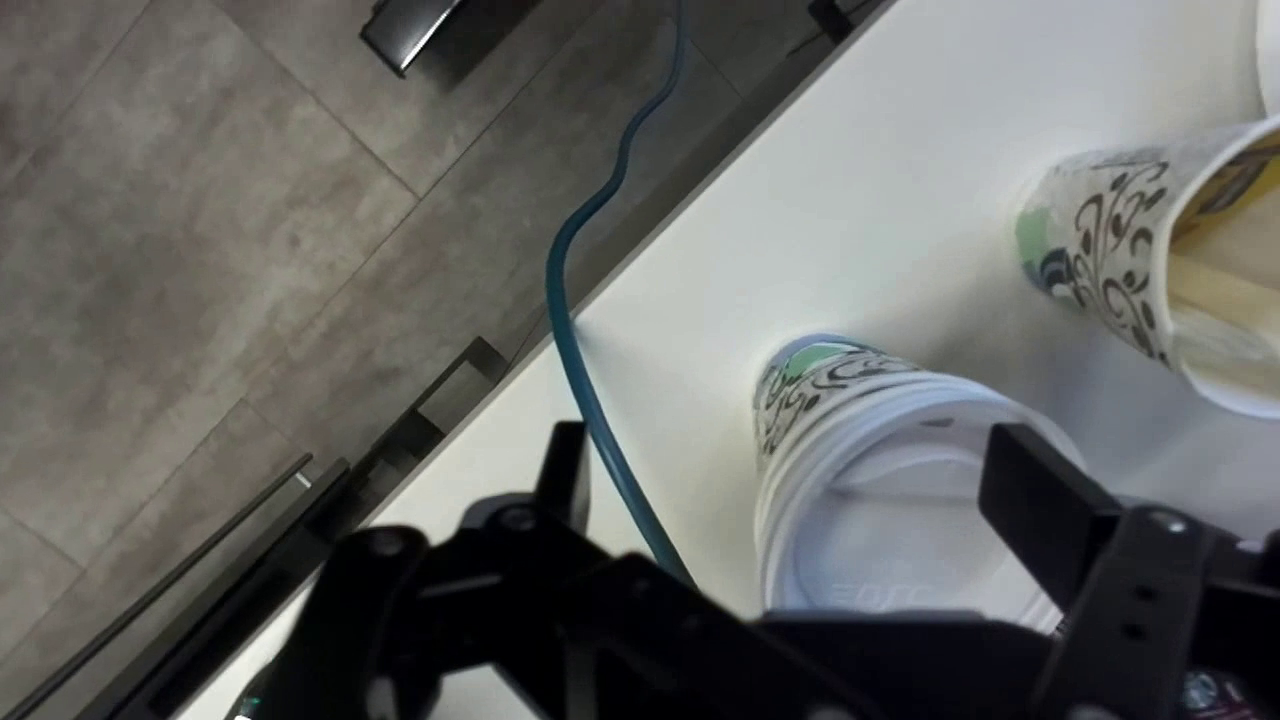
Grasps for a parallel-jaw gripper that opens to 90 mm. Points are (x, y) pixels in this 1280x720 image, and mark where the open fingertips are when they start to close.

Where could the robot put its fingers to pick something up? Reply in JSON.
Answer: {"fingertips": [[533, 407], [615, 309]]}

